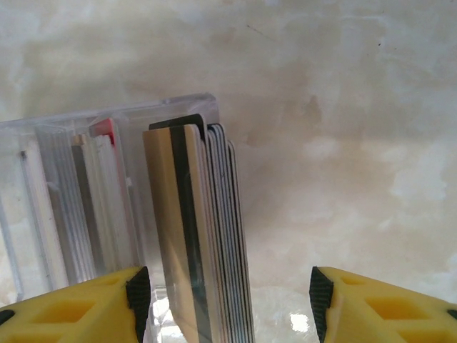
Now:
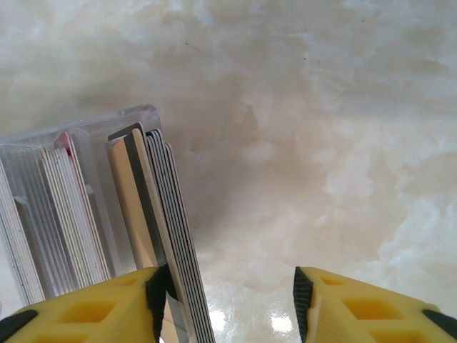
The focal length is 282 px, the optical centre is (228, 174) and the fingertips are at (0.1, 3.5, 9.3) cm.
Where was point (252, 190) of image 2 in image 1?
[310, 189]
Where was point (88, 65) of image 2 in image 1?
[140, 47]
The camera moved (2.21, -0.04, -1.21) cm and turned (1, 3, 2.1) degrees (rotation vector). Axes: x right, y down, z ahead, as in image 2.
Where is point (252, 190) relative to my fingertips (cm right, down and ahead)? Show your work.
In image 1: (310, 189)
Lens distortion: small
Corrected for the turn = (310, 189) rotated by (-1, -3, -2.1) degrees = (295, 191)
Parallax in x = 295 - 252 = 43 px
Pixels from centre = 295 - 228 = 67 px
Depth = (focal length * move right - pixels from centre * move ahead) / parallax = (282 * 2.21 - 67 * (-1.21)) / 43 = (623.22 - (-81.07)) / 43 = 704.29 / 43 = 16.4 cm
Right of the camera = (x - centre x) * depth / focal length = (252 - 228) * 16.4 / 282 = 1.4 cm
Down from the camera = (y - centre y) * depth / focal length = (190 - 174) * 16.4 / 282 = 0.9 cm
From the fingertips = (right, down, depth) - fingertips = (1.4, 0.9, 16.4) - (0.1, 3.5, 9.3) = (1.3, -2.6, 7.1) cm
Would closing now pinch that exact spot? no
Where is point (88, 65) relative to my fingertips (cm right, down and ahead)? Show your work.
In image 1: (140, 47)
Lens distortion: small
Corrected for the turn = (140, 47) rotated by (-1, -3, -2.1) degrees = (120, 54)
Parallax in x = 120 - 88 = 32 px
Pixels from centre = 120 - 228 = -108 px
Depth = (focal length * move right - pixels from centre * move ahead) / parallax = (282 * 2.21 - (-108) * (-1.21)) / 32 = (623.22 - 130.68) / 32 = 492.54 / 32 = 15.4 cm
Right of the camera ≈ -7.8 cm
Down from the camera ≈ -6.0 cm
From the fingertips = (right, down, depth) - fingertips = (-7.8, -6.0, 15.4) - (0.1, 3.5, 9.3) = (-7.9, -9.5, 6.1) cm
Would closing now pinch that exact spot? no
